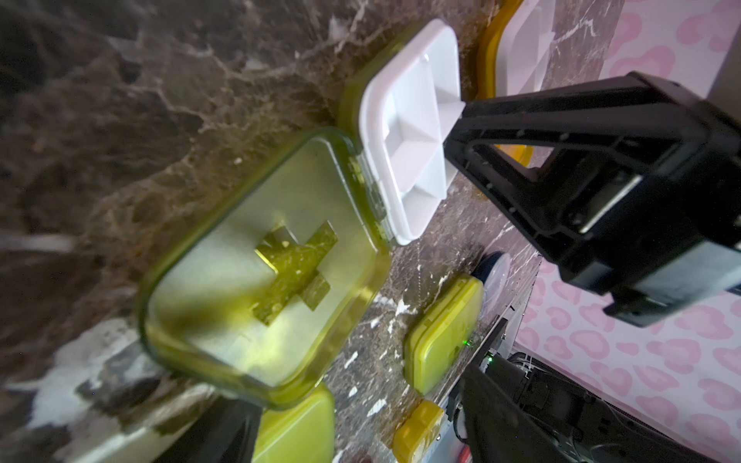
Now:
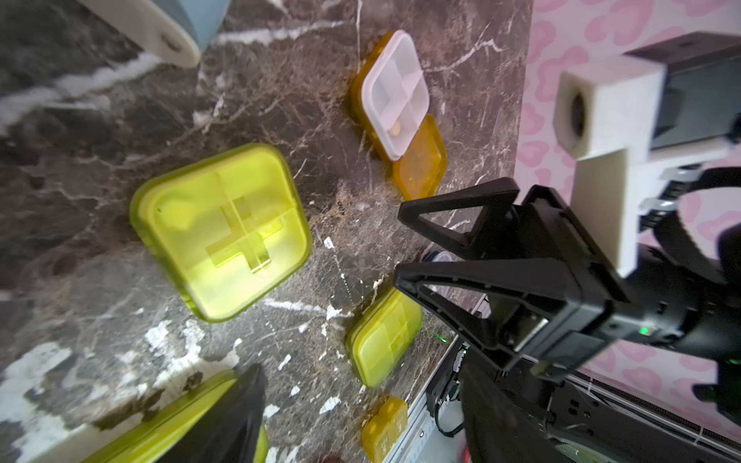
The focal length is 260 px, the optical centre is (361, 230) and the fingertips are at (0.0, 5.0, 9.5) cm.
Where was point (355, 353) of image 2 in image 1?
[416, 355]
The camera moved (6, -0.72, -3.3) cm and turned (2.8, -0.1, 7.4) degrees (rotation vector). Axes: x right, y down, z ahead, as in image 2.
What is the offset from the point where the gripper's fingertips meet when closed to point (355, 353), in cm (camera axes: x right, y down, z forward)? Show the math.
Same point in image 1: (416, 355)
Lens distortion: small
Corrected for the turn = (416, 355) rotated by (-2.8, 0.1, -7.4) degrees = (435, 363)
Disparity in x = 435 - 355 = 80 px
Pixels from centre = 435 - 361 = 74 px
Depth = (focal length * move right - pixels from centre * move ahead) / disparity = (260 * 6 - 74 * (-3.3)) / 80 = (1560 - (-244.2)) / 80 = 1804.2 / 80 = 22.6 cm
Right of the camera: about -0.6 cm
Down from the camera: about 9.9 cm
Offset = (right, down, depth) - fingertips = (-0.6, 9.9, 22.6) - (0.0, 5.0, 9.5) = (-0.6, 4.9, 13.1) cm
If I closed now, would that point be between the fingertips? no
